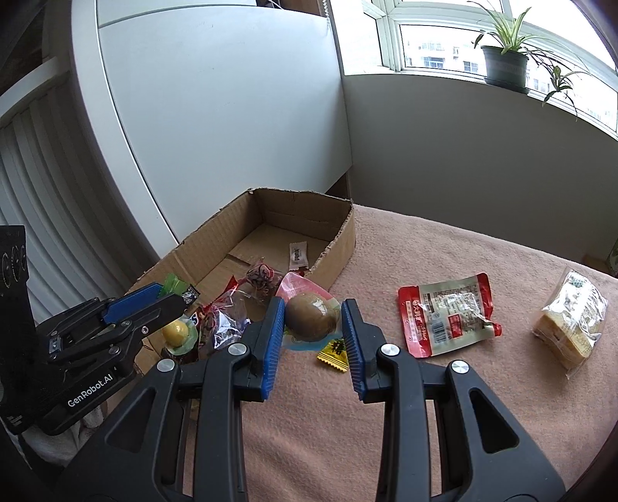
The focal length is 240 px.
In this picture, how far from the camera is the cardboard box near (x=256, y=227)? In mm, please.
352 millimeters
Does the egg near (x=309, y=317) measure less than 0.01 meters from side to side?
No
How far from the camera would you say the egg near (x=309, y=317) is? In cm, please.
11.2 centimeters
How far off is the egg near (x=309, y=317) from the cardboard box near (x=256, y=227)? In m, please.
0.260 meters
